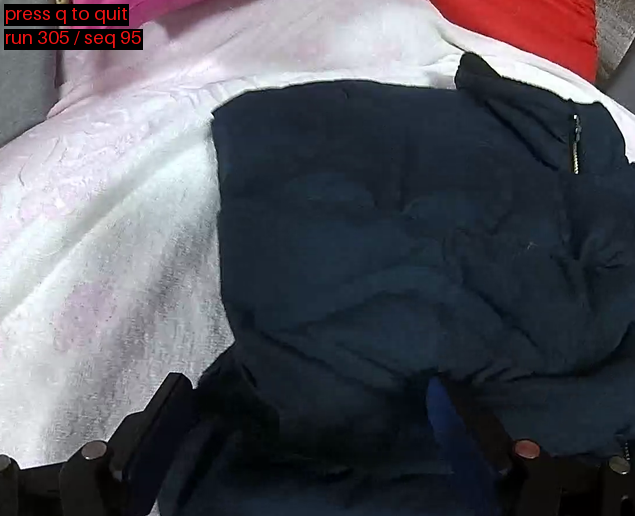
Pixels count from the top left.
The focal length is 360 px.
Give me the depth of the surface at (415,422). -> About 114 millimeters.
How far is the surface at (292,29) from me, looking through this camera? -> About 299 millimeters.
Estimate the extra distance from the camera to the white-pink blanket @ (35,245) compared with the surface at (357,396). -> About 53 millimeters.
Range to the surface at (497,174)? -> About 198 millimeters.
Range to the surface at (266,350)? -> About 118 millimeters.
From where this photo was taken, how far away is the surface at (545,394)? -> About 113 millimeters.
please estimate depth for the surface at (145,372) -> About 136 millimeters.
